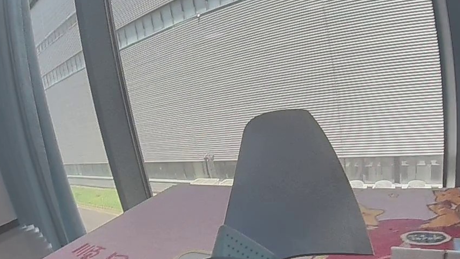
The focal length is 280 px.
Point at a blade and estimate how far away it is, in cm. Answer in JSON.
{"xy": [293, 203], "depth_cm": 11.5}
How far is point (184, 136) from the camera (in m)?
1.36
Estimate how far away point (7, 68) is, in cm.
158.0
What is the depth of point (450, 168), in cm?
71.8
